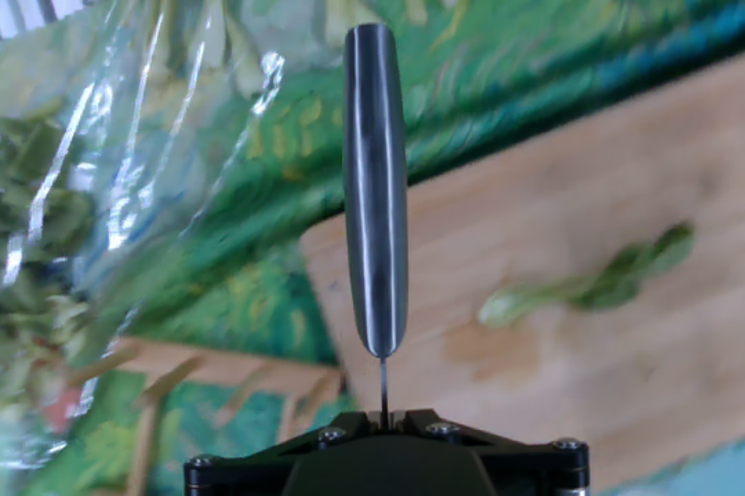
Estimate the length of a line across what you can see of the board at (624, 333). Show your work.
True span: about 23.6 cm
Opposite edges: (548, 133), (673, 460)
Apparent span = sqrt((673 - 548)^2 + (460 - 133)^2) = 350 px
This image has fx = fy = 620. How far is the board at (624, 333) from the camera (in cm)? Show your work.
Distance = focal length * true span / apparent span = 620 * 23.6 / 350 = 41.8 cm
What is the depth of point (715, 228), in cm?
41.0
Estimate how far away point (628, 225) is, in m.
0.409
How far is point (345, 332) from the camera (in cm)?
41.6
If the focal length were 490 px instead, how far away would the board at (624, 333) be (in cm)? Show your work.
Distance = focal length * true span / apparent span = 490 * 23.6 / 350 = 33.0 cm
